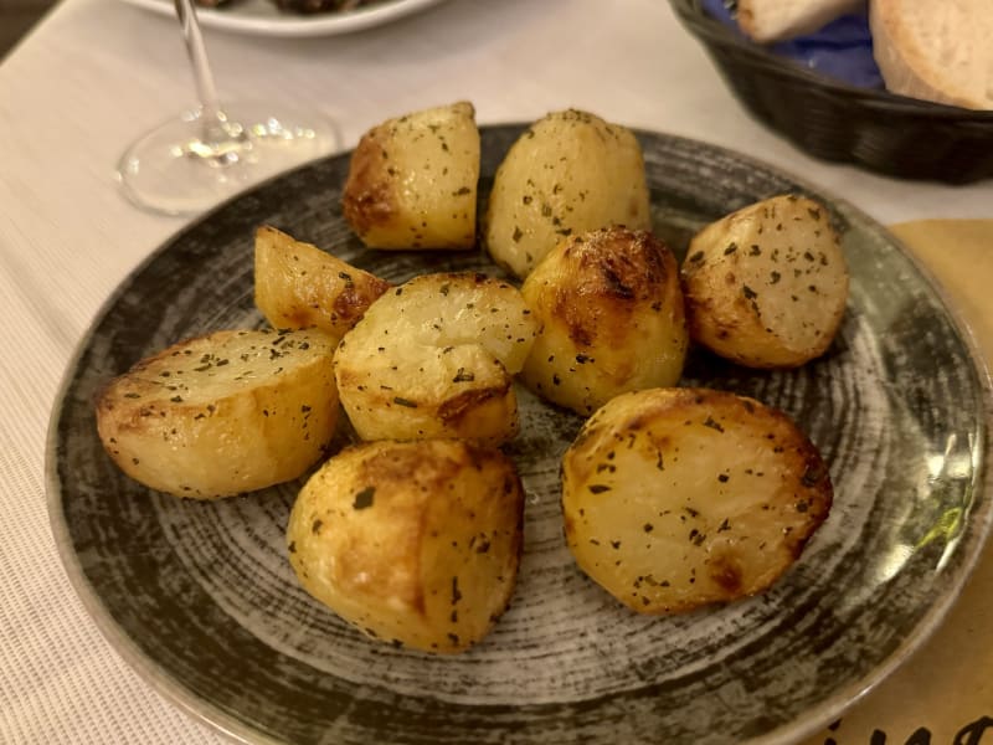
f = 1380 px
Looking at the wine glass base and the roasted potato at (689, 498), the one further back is the wine glass base.
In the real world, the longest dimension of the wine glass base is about 7.4 cm.
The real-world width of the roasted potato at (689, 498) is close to 5.7 cm.
